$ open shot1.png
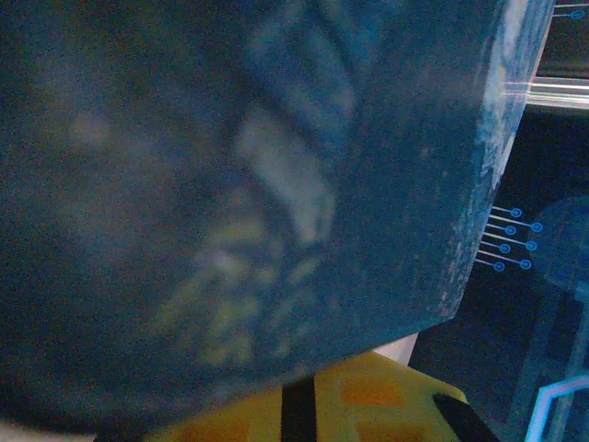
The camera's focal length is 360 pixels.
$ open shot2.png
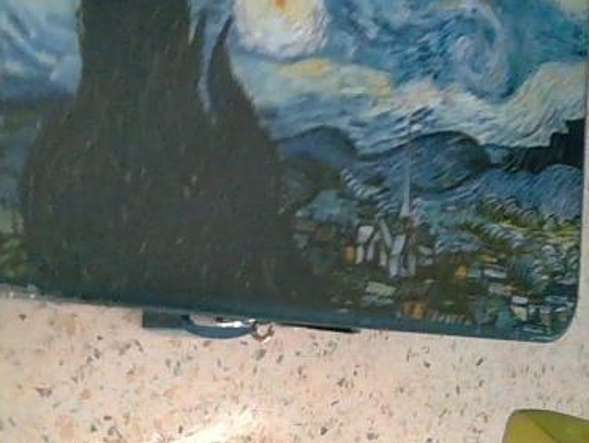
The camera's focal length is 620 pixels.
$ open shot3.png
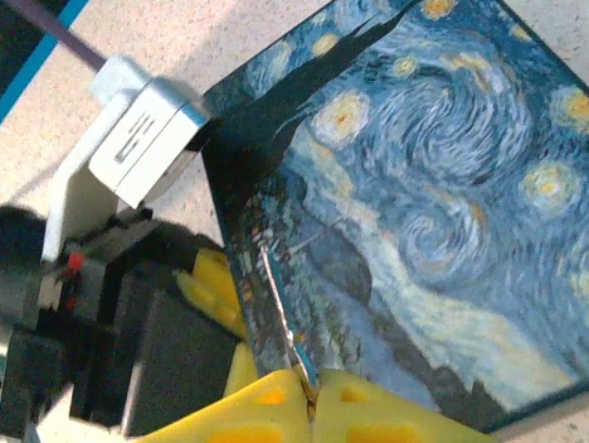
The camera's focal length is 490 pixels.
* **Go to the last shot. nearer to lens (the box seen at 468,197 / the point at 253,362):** the box seen at 468,197
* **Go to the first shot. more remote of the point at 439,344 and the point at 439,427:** the point at 439,344
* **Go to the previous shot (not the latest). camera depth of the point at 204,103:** 10.7 cm
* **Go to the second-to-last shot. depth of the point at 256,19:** 11.4 cm
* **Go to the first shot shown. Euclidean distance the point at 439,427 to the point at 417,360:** 69.9 cm
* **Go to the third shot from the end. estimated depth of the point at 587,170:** 65.4 cm
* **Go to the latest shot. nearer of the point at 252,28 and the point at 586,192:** the point at 586,192
